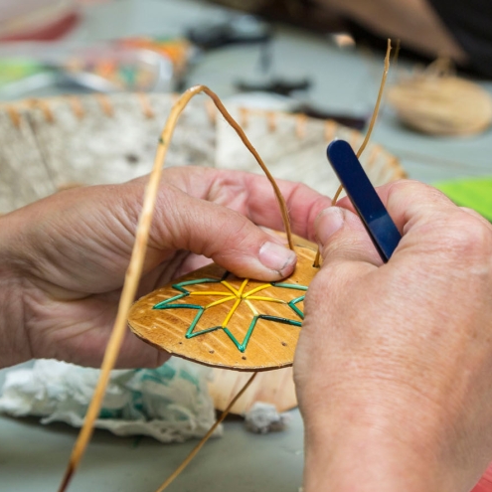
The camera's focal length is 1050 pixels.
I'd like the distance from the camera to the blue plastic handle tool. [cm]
43.2 cm
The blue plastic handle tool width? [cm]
1.1 cm
